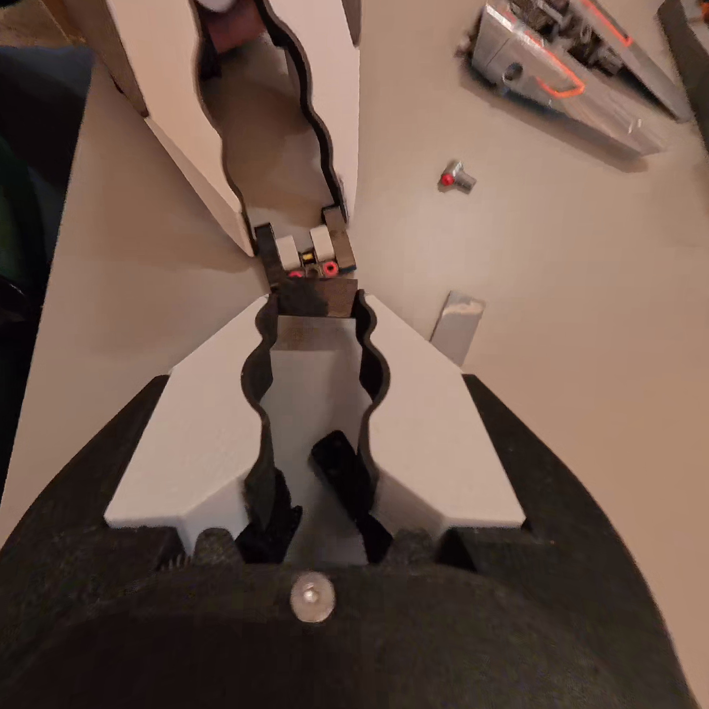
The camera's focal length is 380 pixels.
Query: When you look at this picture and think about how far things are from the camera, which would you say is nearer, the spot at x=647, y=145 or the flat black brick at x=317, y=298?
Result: the flat black brick at x=317, y=298
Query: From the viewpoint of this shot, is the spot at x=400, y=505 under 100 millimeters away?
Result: yep
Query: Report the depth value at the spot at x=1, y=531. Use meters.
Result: about 0.148 meters
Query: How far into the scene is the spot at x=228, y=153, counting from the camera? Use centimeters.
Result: about 18.4 centimeters
